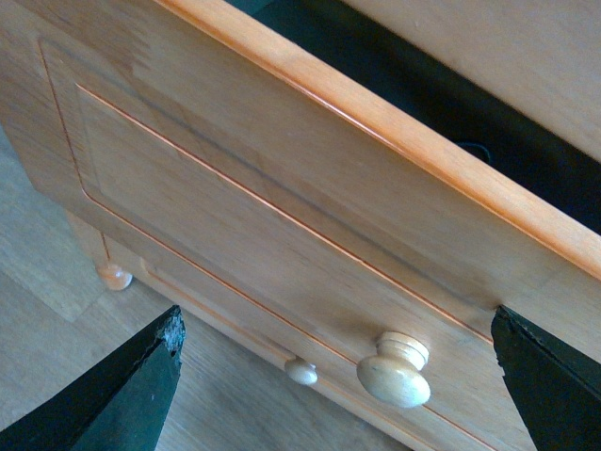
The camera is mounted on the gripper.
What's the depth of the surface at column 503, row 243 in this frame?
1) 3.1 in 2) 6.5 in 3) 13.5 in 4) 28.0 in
1)

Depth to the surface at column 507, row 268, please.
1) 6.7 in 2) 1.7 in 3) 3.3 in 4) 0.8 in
3)

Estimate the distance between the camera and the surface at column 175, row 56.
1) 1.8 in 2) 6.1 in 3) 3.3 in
3)

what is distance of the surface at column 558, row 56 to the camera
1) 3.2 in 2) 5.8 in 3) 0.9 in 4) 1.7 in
1)

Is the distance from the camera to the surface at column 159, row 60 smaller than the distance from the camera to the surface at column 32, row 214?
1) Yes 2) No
1)

